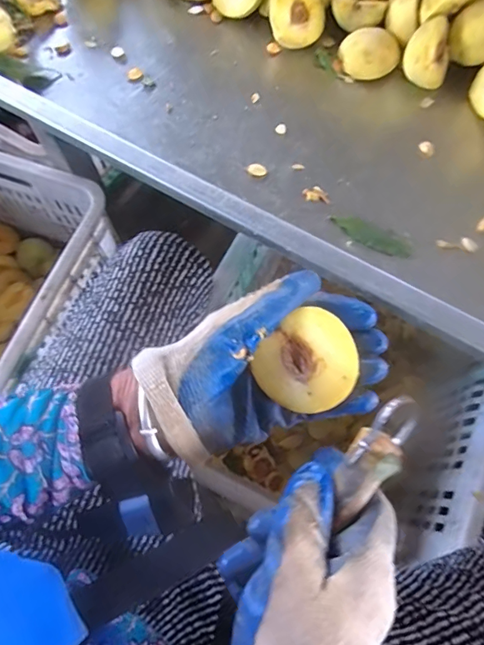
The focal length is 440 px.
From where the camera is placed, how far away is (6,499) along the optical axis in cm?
26.3

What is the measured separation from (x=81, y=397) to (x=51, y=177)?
16.99 inches

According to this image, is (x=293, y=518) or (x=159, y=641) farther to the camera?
(x=159, y=641)

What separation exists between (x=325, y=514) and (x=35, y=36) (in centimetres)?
58.8

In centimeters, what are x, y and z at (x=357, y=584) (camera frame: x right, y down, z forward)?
(5.2, 11.9, 20.7)

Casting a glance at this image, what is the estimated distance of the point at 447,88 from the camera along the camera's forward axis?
486 millimetres

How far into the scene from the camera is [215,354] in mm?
258

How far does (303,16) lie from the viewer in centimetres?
47.7

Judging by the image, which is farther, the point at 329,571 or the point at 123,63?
the point at 123,63

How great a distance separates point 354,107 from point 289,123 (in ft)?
0.267

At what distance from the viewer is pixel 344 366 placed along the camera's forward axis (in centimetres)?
26.5

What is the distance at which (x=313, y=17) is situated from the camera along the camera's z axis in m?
0.483

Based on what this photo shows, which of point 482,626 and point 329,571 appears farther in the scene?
point 482,626

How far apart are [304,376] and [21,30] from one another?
53.3cm

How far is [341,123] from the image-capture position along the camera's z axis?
46.8cm

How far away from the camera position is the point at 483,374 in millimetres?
537

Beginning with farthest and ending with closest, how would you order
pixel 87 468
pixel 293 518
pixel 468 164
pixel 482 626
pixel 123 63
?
pixel 123 63, pixel 468 164, pixel 482 626, pixel 87 468, pixel 293 518

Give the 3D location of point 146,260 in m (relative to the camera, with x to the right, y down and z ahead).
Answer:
(-0.088, -0.058, 0.408)

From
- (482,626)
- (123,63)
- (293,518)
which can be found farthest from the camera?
(123,63)

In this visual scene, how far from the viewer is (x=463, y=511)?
0.448 metres

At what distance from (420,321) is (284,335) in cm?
11.8

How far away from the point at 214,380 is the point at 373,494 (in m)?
0.106

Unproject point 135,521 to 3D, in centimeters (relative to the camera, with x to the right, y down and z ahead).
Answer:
(-6.4, 12.0, 27.4)
